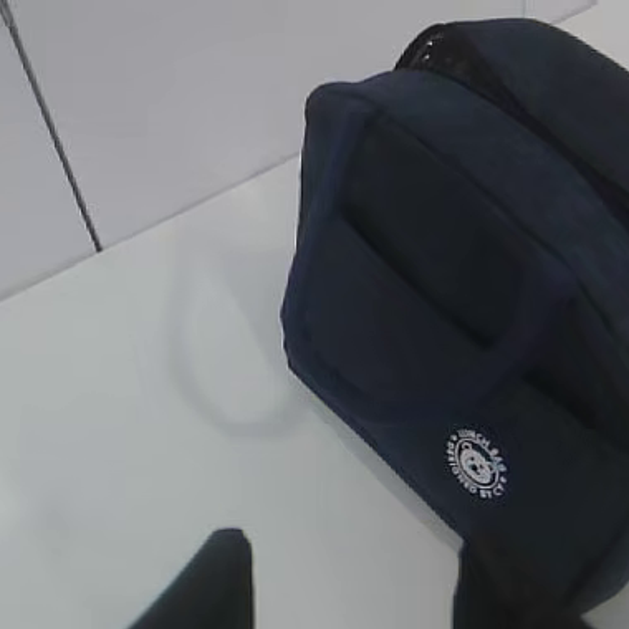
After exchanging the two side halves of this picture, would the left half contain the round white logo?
yes
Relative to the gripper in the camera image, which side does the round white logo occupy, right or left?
right
